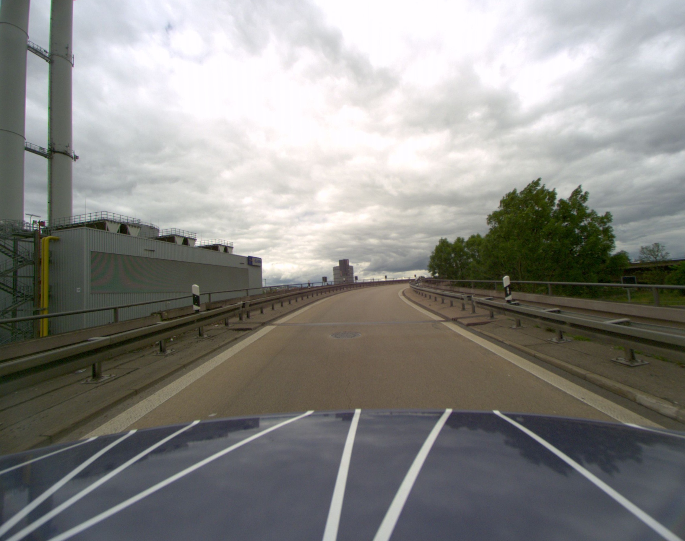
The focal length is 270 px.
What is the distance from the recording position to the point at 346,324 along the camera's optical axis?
897cm

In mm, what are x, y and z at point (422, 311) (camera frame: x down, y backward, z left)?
(1893, -12092, -3736)

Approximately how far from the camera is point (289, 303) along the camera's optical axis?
15016 millimetres

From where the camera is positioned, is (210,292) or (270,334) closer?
(270,334)

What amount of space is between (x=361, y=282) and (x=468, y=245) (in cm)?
1529

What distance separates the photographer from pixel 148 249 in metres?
40.3

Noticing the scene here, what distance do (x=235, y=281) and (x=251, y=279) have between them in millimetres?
5526

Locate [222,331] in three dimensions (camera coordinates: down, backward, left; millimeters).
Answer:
(1825, -8292, 3534)

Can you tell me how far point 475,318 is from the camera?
28.8 feet

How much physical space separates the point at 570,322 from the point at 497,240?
891cm

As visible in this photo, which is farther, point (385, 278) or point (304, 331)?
point (385, 278)

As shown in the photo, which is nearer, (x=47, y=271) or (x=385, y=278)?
(x=47, y=271)

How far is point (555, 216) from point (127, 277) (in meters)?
45.8

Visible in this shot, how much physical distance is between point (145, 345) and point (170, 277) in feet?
147

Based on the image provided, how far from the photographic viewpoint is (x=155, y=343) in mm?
4966

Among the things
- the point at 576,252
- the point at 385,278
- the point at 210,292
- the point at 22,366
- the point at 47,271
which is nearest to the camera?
the point at 22,366

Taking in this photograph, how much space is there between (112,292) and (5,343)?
1457 centimetres

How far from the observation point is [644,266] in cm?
6143

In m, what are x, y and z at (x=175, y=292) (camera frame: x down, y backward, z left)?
(3.40, -43.68, 25.73)

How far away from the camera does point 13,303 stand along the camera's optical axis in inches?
1416

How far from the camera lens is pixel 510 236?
11096mm

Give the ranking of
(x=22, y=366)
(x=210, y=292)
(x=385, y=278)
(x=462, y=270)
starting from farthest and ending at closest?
(x=210, y=292), (x=385, y=278), (x=462, y=270), (x=22, y=366)

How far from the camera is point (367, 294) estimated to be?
25.6 metres
